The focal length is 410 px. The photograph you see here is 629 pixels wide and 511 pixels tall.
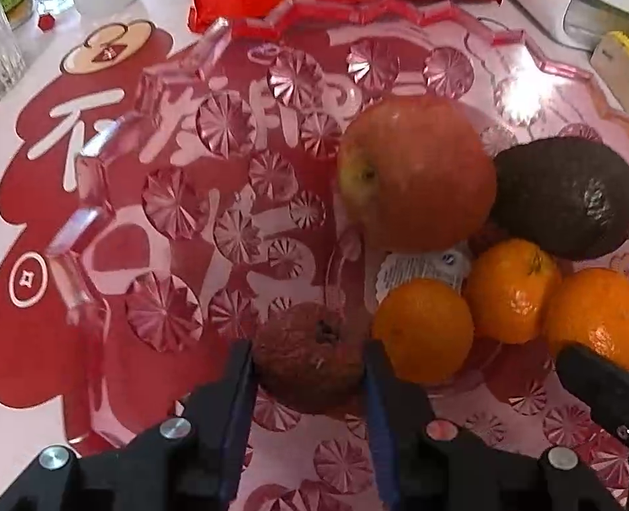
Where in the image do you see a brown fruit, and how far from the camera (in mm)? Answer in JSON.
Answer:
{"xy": [307, 355], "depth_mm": 101}

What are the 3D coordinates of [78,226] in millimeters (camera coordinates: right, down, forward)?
(-71, -9, 108)

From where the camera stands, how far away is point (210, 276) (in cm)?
14.9

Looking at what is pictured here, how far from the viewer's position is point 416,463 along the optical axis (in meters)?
0.071

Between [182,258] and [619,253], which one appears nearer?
[182,258]

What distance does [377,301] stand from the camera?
177 millimetres

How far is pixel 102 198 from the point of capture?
0.116m

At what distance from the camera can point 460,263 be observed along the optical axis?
18.6 centimetres

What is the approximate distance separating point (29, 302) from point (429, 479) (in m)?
0.190

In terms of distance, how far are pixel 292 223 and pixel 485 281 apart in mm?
88

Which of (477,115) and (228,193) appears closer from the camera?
(228,193)

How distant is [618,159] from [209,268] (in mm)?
180

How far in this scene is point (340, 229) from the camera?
191 millimetres

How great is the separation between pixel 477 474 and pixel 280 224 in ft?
0.454

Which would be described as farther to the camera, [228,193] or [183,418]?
[228,193]

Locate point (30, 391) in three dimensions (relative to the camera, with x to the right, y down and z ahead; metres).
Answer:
(-0.130, 0.063, 0.146)

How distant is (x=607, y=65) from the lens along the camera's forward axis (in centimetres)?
28.0

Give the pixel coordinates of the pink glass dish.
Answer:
[530, 51]

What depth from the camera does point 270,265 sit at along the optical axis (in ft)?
0.581
